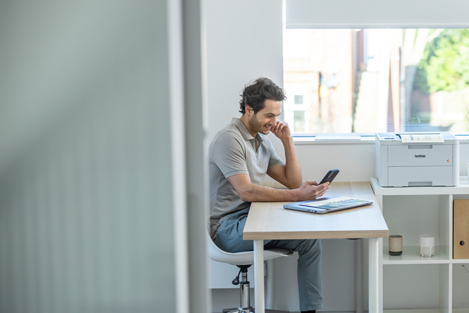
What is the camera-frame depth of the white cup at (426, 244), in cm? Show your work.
Edge pixels: (427, 234), (427, 257)
Physical size parallel to the image plane ~ 12.4 cm
Size in pixels = 257 - 234 = 23 px
Focal length ~ 520 px
Depth = focal length * physical size / size in pixels = 520 * 12.4 / 23 = 280.3 cm
